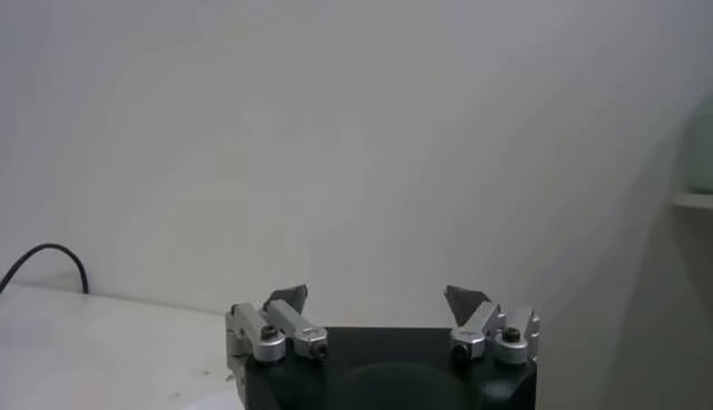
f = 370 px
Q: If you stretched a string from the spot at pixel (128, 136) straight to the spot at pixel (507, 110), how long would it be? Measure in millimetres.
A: 562
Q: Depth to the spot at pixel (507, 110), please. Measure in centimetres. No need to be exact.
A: 51
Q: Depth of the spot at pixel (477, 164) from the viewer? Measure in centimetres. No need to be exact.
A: 53
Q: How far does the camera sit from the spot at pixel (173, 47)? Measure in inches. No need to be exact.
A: 21
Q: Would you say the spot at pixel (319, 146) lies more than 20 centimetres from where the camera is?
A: yes
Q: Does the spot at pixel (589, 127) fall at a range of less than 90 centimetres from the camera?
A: yes
